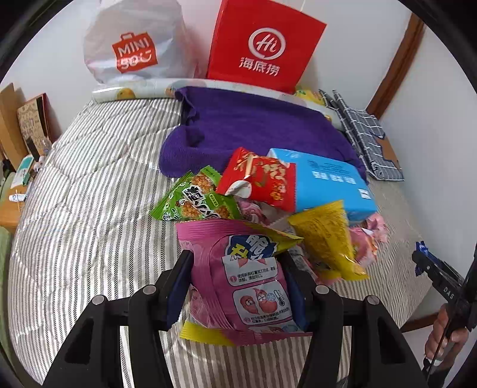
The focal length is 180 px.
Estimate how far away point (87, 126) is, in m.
0.230
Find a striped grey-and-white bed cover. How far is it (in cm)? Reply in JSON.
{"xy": [86, 237], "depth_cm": 14.5}
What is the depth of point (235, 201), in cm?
16.9
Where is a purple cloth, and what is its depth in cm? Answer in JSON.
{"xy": [221, 121], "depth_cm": 29.5}
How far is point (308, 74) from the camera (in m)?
0.452
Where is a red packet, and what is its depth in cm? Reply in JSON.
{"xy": [265, 179], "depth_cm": 15.4}
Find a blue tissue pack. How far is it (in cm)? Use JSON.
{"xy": [323, 179], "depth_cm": 18.7}
